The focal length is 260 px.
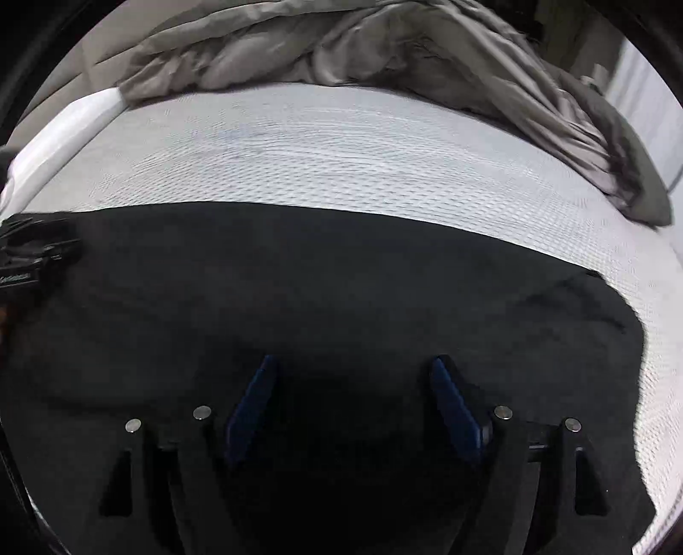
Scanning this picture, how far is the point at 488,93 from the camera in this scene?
0.365m

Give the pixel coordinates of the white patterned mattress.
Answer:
(342, 150)

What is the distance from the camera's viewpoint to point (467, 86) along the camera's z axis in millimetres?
377

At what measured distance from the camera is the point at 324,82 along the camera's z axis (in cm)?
41.2

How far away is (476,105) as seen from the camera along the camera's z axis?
1.342 feet

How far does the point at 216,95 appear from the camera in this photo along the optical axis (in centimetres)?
37.1

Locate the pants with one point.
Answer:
(342, 278)

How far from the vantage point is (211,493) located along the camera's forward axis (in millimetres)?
38

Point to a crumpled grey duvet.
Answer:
(384, 47)
